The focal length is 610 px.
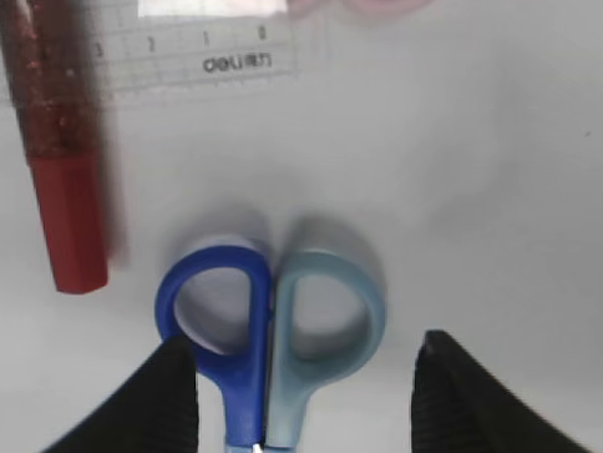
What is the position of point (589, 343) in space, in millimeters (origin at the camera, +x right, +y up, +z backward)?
(69, -28, -146)

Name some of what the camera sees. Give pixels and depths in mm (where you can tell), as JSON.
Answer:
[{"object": "red glue stick", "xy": [56, 159], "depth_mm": 124}, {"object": "clear ruler", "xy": [156, 48]}, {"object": "blue scissors", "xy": [268, 346], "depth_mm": 149}]

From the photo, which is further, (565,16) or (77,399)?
(77,399)

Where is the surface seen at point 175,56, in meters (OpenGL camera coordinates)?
(-0.023, 0.031, -0.111)

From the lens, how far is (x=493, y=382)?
0.315 ft

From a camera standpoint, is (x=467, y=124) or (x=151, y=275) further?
(x=151, y=275)

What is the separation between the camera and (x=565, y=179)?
5.09 inches

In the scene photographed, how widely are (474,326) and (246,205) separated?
2.42 inches

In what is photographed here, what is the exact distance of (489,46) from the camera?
4.69 inches

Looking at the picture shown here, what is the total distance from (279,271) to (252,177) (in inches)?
0.94

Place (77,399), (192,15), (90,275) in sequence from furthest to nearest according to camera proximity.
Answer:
(77,399) > (90,275) > (192,15)

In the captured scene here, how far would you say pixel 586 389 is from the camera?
0.152 meters

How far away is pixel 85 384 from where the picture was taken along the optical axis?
0.163m

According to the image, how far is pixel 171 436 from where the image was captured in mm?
98

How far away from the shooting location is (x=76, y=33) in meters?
0.111

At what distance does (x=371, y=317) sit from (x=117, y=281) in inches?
2.43

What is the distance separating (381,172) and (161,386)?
0.212 feet

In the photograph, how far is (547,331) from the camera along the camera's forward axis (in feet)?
0.477
